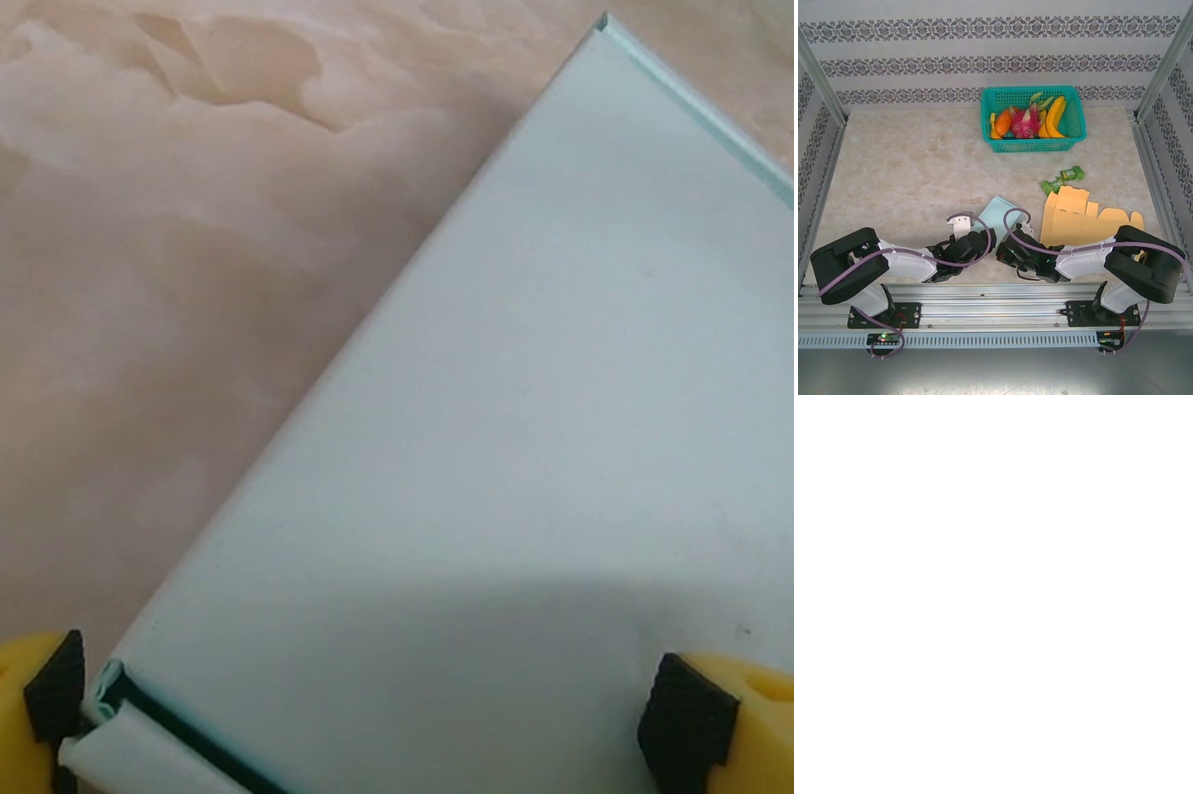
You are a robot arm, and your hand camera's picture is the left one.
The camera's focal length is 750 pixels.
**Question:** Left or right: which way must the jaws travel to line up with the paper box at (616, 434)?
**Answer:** Right, I think.

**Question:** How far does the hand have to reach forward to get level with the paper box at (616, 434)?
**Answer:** Estimated 3.2 cm.

